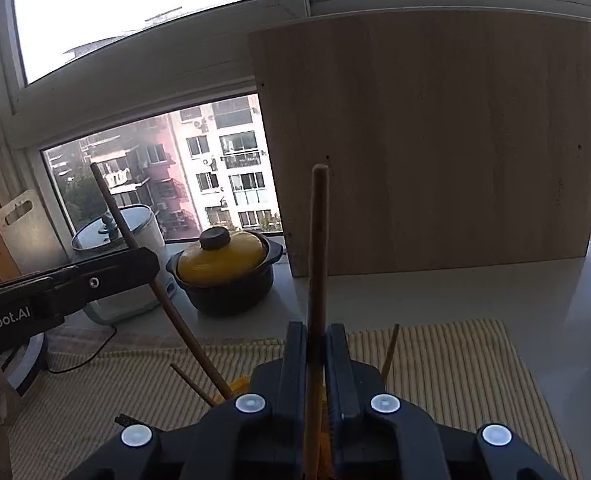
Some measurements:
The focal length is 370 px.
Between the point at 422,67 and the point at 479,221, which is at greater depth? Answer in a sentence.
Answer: The point at 479,221, it's more distant.
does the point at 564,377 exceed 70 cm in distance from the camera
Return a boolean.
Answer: False
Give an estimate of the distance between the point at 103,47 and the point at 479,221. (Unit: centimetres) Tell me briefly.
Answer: Approximately 72.1 cm.
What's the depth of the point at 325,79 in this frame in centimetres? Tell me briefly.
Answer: Around 48.0 cm.
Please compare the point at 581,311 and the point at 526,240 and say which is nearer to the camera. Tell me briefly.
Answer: The point at 581,311.
